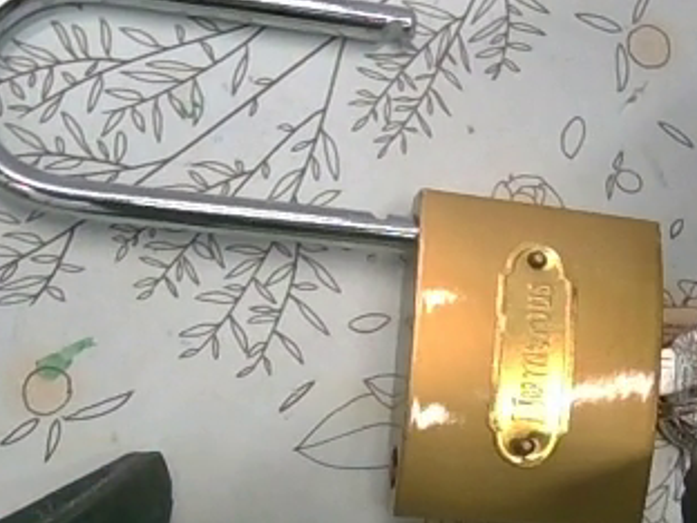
From where this photo was taken, how far away is pixel [327, 92]?
[a] 25.0 centimetres
[b] 16.9 centimetres
Answer:
b
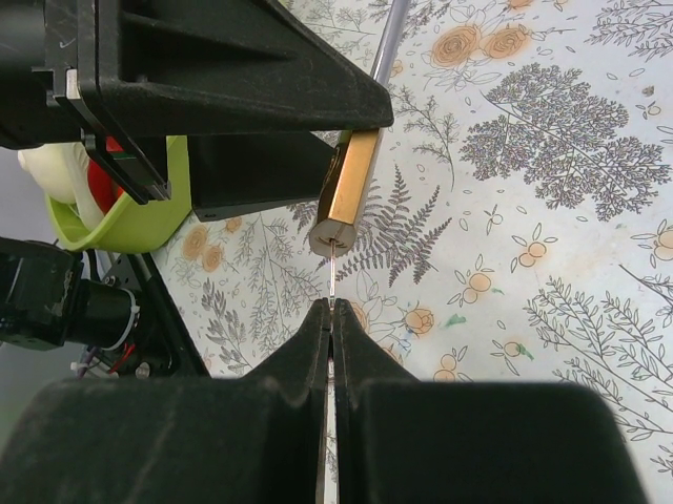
From where this photo was taken, how far away is pixel [257, 246]?
[a] 13.2 centimetres
[b] 22.1 centimetres
[c] 37.2 centimetres
Answer:
c
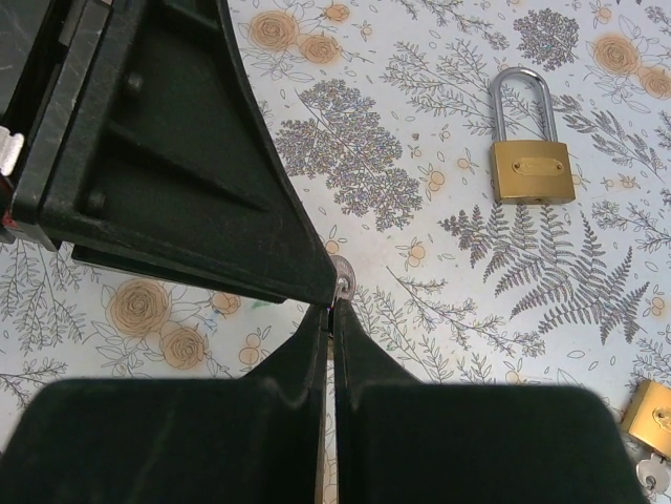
From where this photo was taken, how far away is pixel [194, 245]?
[a] 20.6 centimetres
[b] 5.8 centimetres
[c] 10.9 centimetres
Answer:
c
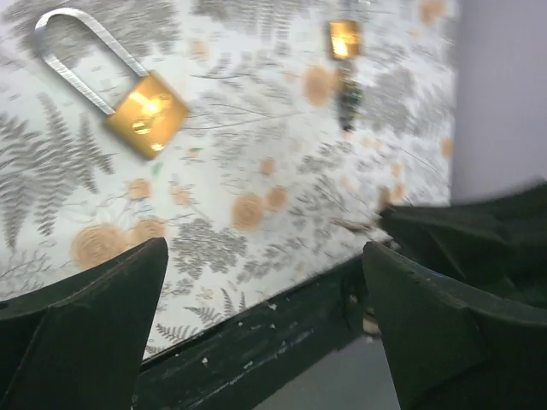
From where this photo was taken, how far away is pixel [500, 88]?
[a] 84.0 centimetres
[b] 58.7 centimetres
Answer:
b
